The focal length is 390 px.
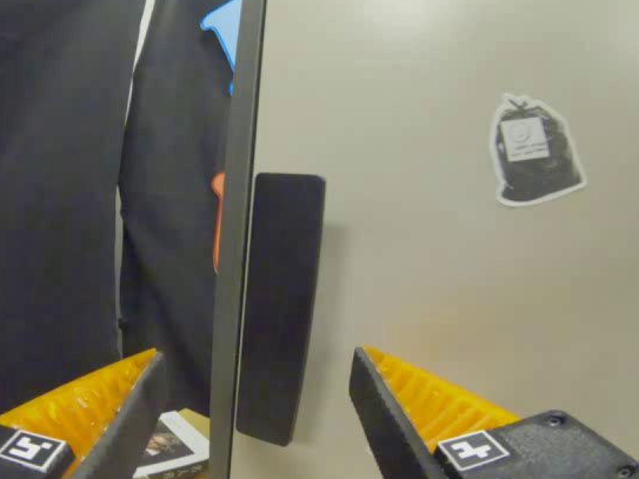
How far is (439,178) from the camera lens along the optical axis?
5.25 inches

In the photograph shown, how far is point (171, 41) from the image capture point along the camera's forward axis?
76.0 centimetres

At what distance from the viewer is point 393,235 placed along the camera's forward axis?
0.459 feet

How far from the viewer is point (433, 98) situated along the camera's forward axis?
13.1 cm

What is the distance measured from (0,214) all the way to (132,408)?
722 millimetres

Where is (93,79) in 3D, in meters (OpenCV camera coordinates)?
(-0.501, -0.410, 0.673)

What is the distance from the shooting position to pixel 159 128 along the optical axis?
0.751 metres

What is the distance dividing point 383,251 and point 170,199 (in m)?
0.676

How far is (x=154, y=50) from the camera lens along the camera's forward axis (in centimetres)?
78.3

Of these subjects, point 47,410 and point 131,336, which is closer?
point 47,410

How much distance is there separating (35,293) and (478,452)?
84.2 cm

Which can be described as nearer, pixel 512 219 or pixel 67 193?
pixel 512 219

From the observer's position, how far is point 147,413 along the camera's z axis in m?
0.108

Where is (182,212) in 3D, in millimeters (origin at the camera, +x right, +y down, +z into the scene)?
(-266, -58, 704)

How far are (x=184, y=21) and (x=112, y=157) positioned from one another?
0.430 metres

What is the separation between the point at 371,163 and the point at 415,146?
19 mm

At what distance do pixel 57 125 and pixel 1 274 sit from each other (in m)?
0.377

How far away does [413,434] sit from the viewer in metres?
0.085

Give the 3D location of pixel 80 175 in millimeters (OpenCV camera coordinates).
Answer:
(-523, -154, 704)

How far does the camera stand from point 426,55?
0.429 feet

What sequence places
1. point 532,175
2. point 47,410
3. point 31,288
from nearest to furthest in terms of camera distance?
point 47,410, point 532,175, point 31,288

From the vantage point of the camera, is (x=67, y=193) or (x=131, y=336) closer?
(x=67, y=193)

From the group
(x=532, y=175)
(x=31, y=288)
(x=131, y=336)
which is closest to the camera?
(x=532, y=175)
